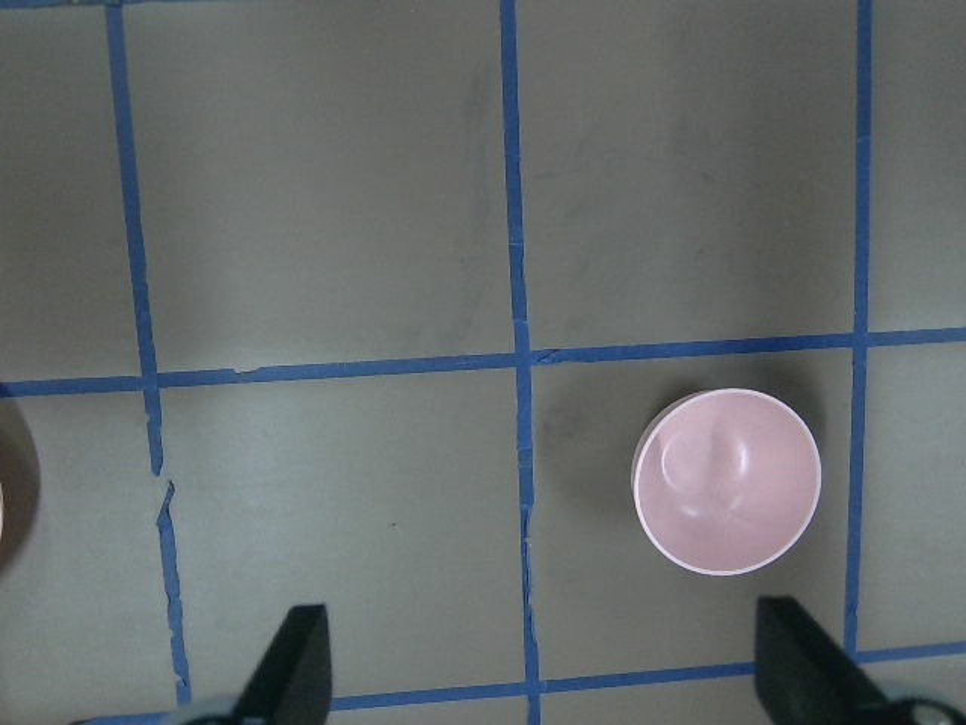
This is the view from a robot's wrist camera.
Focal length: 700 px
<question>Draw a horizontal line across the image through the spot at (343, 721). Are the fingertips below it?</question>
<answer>no</answer>
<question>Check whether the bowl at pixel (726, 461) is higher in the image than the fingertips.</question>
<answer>yes</answer>
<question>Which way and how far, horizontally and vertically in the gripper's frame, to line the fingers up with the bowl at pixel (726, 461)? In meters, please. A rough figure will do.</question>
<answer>0.15 right / 0.04 down</answer>
